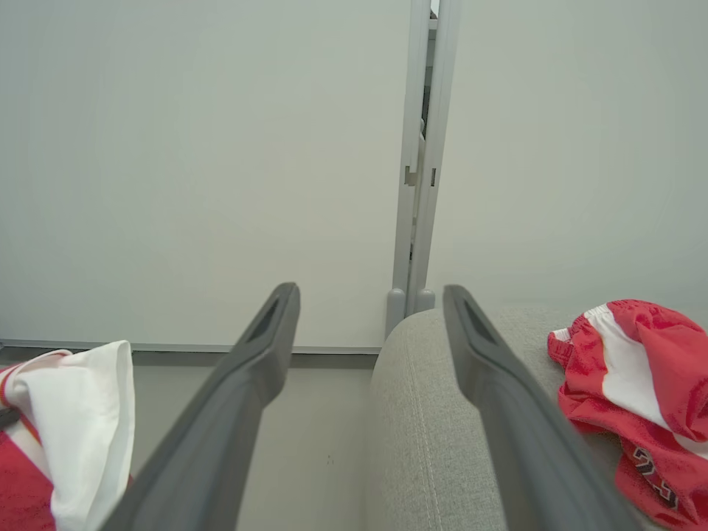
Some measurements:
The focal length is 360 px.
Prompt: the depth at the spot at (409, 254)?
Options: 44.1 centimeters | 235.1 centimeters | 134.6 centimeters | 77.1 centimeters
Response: 77.1 centimeters

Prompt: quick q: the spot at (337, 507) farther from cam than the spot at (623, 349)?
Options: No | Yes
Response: Yes

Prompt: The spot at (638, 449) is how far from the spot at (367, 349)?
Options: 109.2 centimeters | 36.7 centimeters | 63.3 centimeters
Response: 63.3 centimeters

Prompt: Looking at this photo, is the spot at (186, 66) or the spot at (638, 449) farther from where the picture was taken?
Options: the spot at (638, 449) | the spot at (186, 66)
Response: the spot at (186, 66)

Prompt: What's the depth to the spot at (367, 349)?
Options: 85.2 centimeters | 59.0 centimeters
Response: 85.2 centimeters

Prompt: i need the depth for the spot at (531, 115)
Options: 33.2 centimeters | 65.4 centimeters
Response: 65.4 centimeters

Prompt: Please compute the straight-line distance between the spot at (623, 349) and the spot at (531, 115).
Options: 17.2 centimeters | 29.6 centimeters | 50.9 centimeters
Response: 50.9 centimeters

